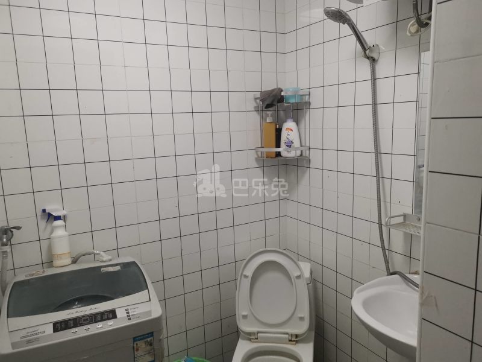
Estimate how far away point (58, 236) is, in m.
1.484
